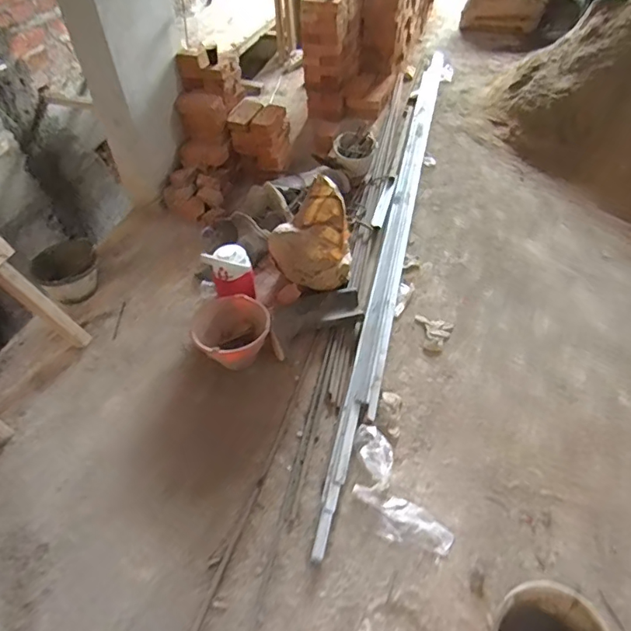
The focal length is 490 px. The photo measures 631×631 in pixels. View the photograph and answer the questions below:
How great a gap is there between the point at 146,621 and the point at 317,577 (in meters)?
0.44

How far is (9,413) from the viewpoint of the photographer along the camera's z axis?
1.63 m

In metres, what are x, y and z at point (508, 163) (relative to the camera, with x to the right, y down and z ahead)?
(1.045, -0.822, 2.647)

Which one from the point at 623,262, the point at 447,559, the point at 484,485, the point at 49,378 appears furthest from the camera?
the point at 623,262

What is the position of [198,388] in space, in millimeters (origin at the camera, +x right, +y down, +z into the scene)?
(-406, 252, 1700)

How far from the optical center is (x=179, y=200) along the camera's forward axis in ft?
7.70

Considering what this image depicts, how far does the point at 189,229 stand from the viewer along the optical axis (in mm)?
2235

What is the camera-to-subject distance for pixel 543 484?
143.7 centimetres

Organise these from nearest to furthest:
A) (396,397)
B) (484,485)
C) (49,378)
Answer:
(484,485)
(396,397)
(49,378)

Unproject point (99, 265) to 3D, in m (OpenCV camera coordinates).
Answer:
(-0.949, -0.221, 2.153)

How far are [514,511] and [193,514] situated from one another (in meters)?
0.91

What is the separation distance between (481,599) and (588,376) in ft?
2.89

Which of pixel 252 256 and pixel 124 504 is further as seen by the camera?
pixel 252 256

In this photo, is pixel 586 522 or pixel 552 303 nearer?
pixel 586 522

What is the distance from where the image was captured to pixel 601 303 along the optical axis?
1938mm

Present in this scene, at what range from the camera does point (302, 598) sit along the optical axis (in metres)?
1.25

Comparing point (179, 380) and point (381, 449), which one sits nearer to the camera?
point (381, 449)

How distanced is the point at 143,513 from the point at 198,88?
73.20 inches

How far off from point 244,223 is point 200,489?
1.20 meters

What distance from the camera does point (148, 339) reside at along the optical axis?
73.44 inches

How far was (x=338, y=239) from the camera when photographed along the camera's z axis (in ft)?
5.92

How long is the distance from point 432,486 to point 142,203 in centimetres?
188.5

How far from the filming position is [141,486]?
1479 millimetres
